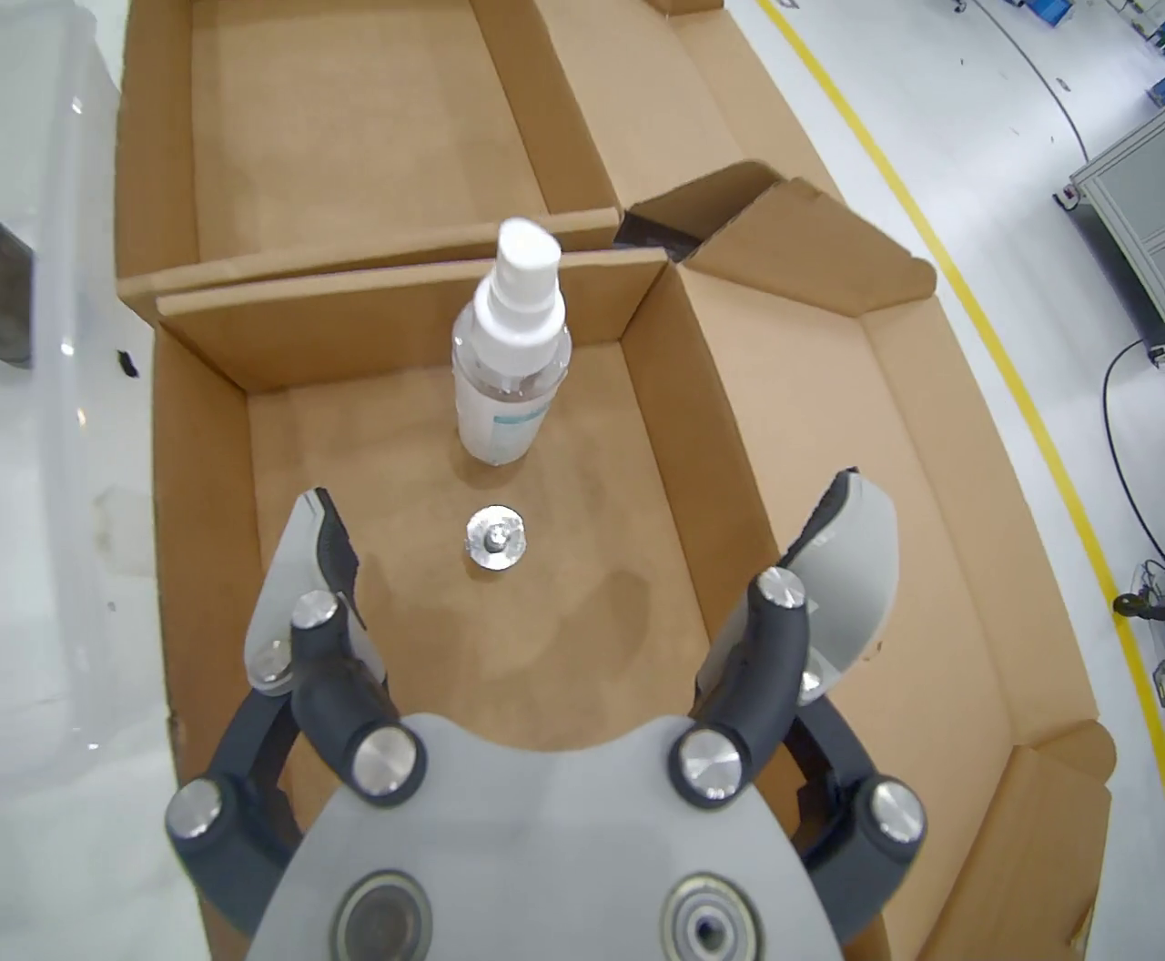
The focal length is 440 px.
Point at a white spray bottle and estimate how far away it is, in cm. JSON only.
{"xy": [511, 338], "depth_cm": 12.2}
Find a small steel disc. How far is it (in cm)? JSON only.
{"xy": [495, 531], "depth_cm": 21.3}
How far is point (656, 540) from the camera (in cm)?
23.7
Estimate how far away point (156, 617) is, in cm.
19.0
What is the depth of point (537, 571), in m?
0.22
